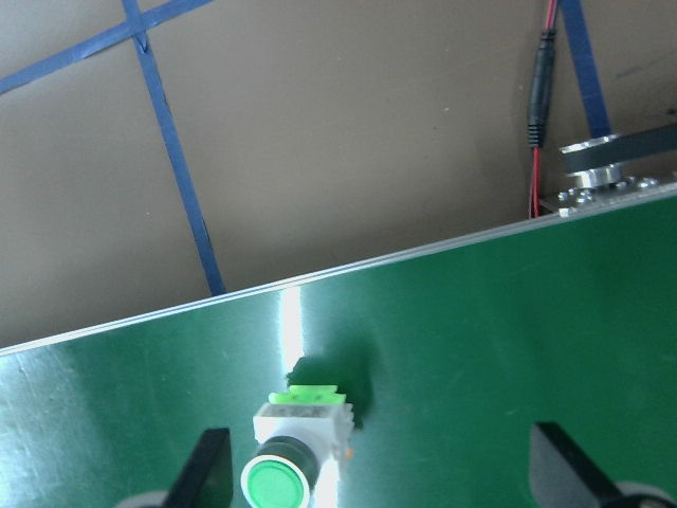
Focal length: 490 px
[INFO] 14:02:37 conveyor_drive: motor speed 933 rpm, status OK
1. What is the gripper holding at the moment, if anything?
The gripper isn't holding anything.
2. Camera-to-point (359, 225) range?
~11.5 inches
3. Judging by depth only, is point (380, 463) nearer to the viewer than point (170, 183)?
yes
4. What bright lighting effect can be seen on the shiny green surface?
Glare from reflected light
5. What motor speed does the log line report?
The log reports a motor speed of 933 rpm.
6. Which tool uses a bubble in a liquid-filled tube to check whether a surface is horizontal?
A spirit level
7. From this vantage point, how far off is the button at (291, 457)?
~8.2 inches
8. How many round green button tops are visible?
Just one
